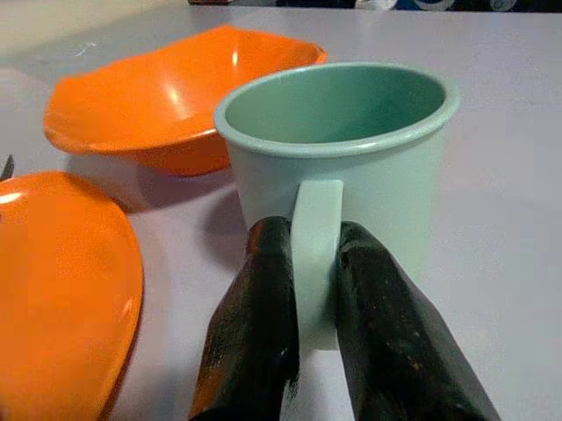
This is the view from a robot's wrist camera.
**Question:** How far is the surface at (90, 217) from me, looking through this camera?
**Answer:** 20.9 cm from the camera.

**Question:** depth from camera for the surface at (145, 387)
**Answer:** Somewhere near 13.4 cm.

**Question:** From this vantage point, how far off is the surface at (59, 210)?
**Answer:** 21.8 cm from the camera.

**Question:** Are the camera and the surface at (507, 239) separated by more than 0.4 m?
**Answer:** no

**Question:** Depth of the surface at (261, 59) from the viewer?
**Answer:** Depth: 28.1 cm.

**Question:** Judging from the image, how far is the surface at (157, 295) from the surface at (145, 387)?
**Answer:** Just about 4.2 cm.

